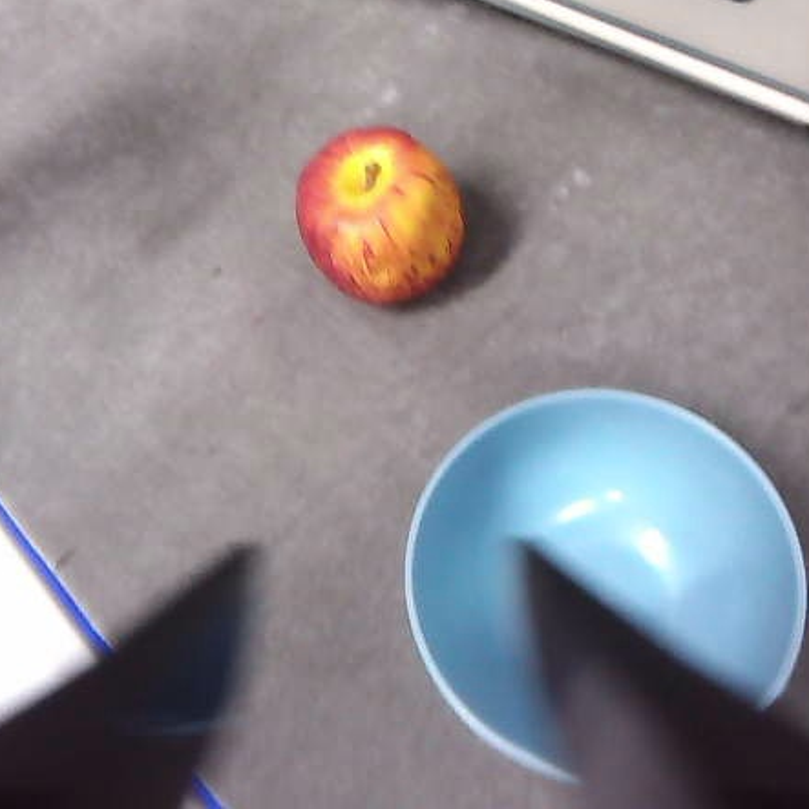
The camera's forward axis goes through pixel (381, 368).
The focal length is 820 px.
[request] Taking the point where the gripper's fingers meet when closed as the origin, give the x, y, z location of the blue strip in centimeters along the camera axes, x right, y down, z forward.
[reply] (-18.0, 4.1, 27.0)
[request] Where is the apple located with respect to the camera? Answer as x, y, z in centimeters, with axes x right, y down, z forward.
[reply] (0.0, -6.4, 34.3)
